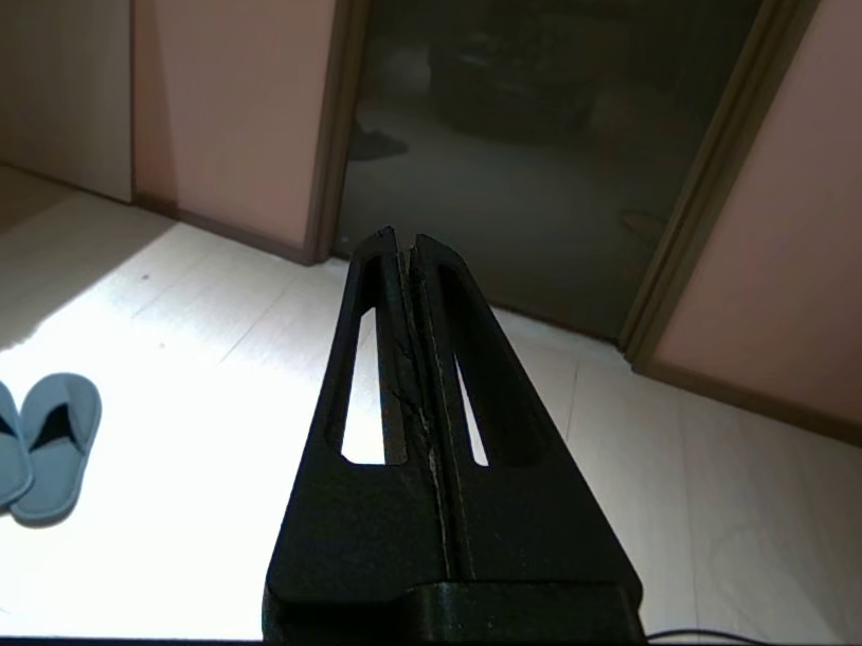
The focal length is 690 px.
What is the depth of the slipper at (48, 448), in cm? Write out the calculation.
True size ≈ 8.8 cm
Opposite edges: (26, 443), (87, 458)
Apparent size = sqrt((87 - 26)^2 + (458 - 443)^2) = 63 px
Distance = focal length * true size / apparent size = 690 * 8.8 / 63 = 96.4 cm
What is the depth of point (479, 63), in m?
1.246
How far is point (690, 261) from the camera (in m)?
1.221
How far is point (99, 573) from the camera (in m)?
0.830
